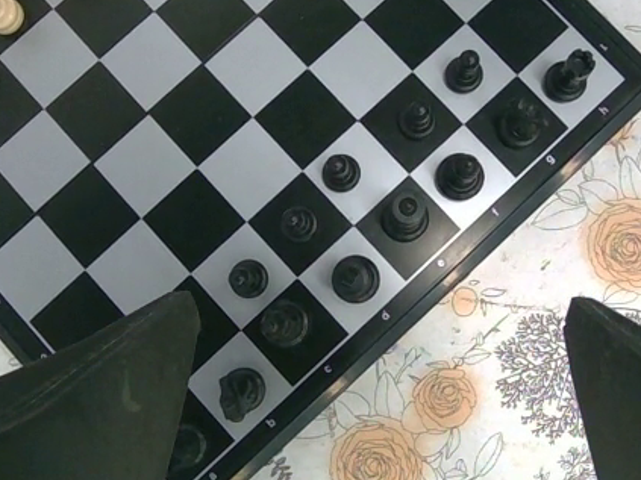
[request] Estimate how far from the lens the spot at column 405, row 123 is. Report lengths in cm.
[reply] 27 centimetres
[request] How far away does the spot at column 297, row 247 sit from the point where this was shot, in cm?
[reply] 27 centimetres
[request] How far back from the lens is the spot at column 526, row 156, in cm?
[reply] 27 centimetres
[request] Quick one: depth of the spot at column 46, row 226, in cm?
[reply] 29 centimetres
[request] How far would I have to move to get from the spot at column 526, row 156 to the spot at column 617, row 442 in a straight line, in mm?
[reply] 173 millimetres
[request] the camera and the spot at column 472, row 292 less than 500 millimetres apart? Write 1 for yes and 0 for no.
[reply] 1
